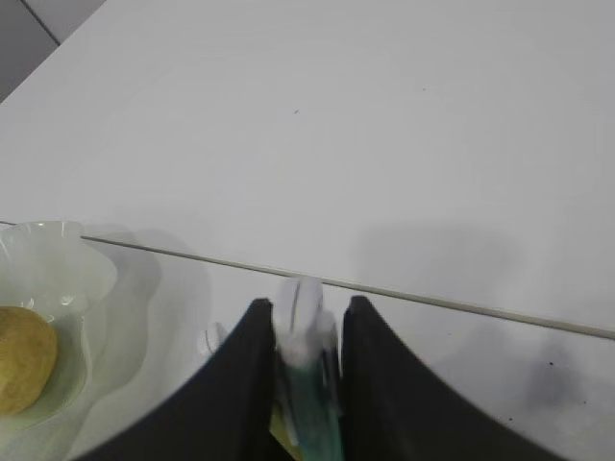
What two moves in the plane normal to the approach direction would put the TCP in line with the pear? left: 7.1 in and down: 5.3 in
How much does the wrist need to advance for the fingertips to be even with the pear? 6.1 in
